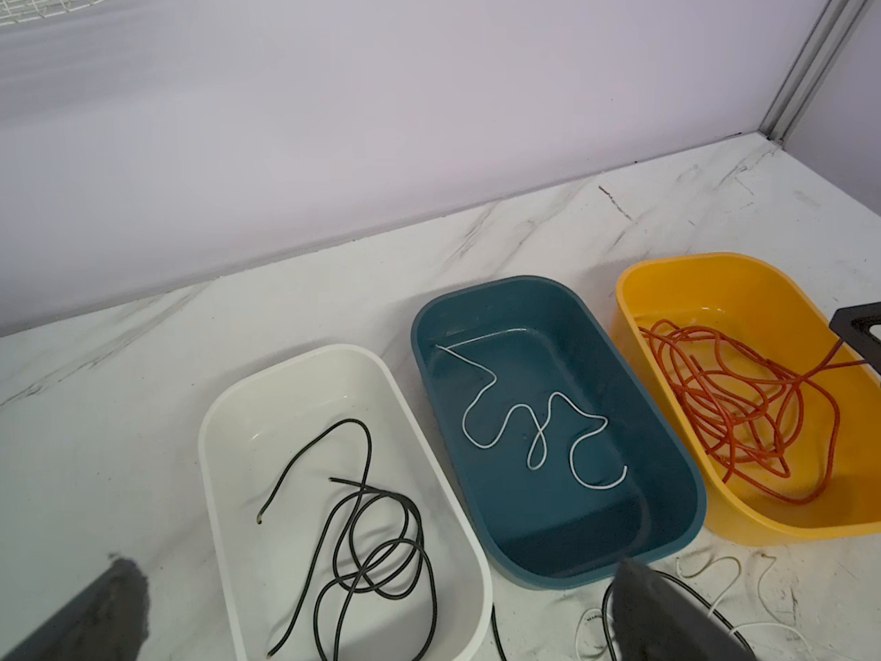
In this photo, the way the white tray near [279, 419] must go, left or right, to reach the teal tray near [559, 526] is right.
The white tray near [279, 419] is the target; the vertical direction the teal tray near [559, 526] needs to travel in the image is up.
